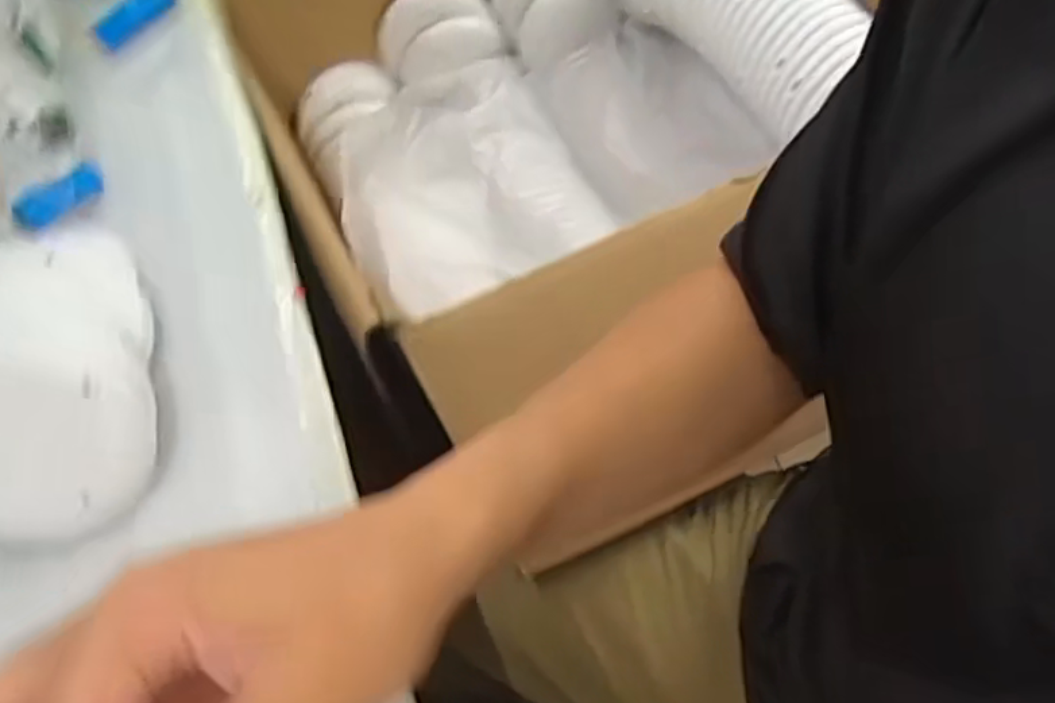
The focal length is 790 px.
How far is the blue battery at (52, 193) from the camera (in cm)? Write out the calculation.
Edge pixels: (12, 221), (102, 177)
Actual size ≈ 6.2 cm
Size in the image = √((102 − 12)² + (221 − 177)²) = 100 px
Distance = focal length × actual size ÷ size in the image = 790 × 6.2 ÷ 100 = 49.0 cm
